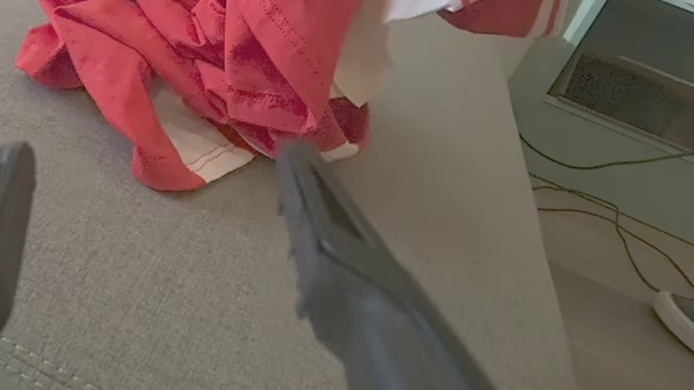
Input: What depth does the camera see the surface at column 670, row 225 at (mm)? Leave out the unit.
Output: 1479
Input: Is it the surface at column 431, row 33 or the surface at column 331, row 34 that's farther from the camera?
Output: surface at column 431, row 33
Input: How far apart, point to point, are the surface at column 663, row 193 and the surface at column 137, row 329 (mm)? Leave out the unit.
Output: 1379
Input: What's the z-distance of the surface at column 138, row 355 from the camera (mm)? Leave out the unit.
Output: 261
